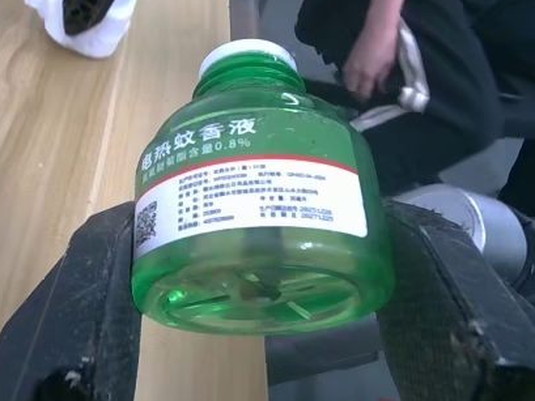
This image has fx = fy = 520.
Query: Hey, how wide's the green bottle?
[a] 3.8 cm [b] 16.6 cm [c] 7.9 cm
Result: [a] 3.8 cm
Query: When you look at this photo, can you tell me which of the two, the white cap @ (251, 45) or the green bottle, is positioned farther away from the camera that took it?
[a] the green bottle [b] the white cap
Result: [b] the white cap
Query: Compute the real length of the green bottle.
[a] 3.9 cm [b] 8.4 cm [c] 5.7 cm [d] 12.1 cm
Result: [c] 5.7 cm
